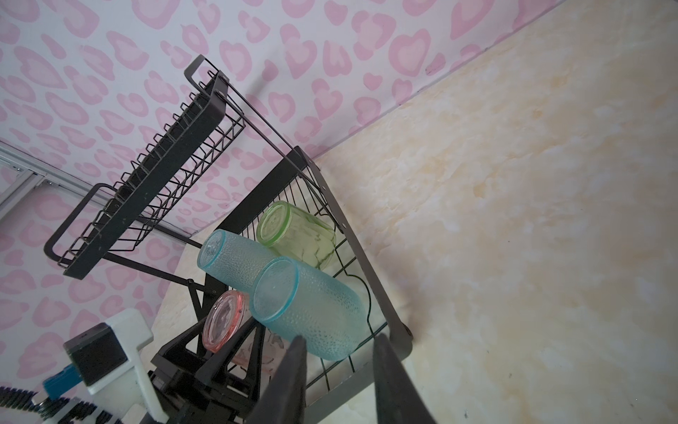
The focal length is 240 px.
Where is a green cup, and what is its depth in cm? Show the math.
Location: (297, 235)
Endpoints: (262, 217), (333, 254)
Apparent size = sqrt((333 - 262)^2 + (254 - 217)^2) = 80 px
Physical size: about 11.2 cm
Depth = focal length * physical size / apparent size = 240 * 11.2 / 80 = 33.6 cm
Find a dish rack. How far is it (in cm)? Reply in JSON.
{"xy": [264, 187], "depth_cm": 52.9}
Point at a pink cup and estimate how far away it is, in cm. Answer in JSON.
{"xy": [223, 322], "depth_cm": 27.1}
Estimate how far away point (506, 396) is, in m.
0.195
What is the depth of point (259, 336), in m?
0.258
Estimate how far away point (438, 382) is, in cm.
22.6
